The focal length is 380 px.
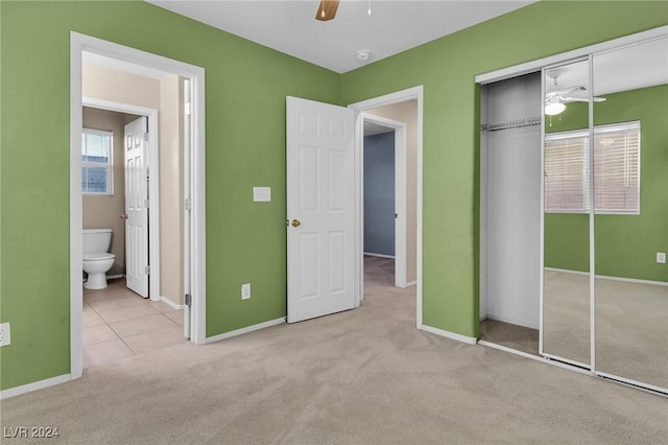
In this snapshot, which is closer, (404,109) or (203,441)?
(203,441)

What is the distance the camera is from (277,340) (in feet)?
9.89

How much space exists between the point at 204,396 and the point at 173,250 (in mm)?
2114

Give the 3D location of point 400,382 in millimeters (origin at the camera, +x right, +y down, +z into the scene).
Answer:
(401, 969, 2305)

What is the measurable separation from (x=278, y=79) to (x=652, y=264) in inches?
120

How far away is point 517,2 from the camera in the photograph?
102 inches

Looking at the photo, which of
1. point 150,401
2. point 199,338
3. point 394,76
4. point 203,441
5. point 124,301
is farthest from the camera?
point 124,301

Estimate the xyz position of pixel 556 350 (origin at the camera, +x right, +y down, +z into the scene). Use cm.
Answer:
(152, 87, 260)

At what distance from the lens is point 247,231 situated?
322cm

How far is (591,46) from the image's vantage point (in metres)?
2.37

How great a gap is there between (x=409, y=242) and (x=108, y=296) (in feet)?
12.1

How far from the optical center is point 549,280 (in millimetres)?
2621

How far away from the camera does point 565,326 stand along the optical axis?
257 cm

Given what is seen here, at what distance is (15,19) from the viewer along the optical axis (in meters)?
2.10

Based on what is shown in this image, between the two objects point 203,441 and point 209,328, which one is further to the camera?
point 209,328

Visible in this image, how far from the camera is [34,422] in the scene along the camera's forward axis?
1.88 meters

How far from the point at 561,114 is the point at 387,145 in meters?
5.26

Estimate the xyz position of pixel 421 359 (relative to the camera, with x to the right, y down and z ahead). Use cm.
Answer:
(61, 95, 264)

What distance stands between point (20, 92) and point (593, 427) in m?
3.47

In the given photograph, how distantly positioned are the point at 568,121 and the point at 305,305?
99.1 inches

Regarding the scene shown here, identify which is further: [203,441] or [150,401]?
[150,401]

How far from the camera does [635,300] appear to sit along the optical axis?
89.9 inches

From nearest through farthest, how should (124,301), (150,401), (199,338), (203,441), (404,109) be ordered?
(203,441), (150,401), (199,338), (124,301), (404,109)
